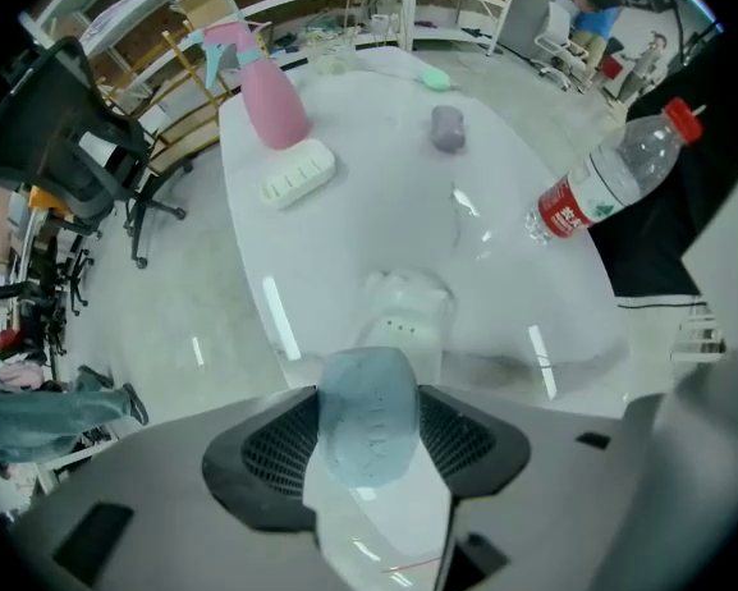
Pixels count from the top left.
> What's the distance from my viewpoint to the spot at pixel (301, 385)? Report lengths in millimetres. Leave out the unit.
200
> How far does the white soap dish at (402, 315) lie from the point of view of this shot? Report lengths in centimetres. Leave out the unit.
16
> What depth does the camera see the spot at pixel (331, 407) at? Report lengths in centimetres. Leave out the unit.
10
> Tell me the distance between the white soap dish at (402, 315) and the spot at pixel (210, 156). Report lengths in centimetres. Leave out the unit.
138
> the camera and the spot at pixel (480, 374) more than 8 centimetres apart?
yep
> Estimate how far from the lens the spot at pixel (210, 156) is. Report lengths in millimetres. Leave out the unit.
762
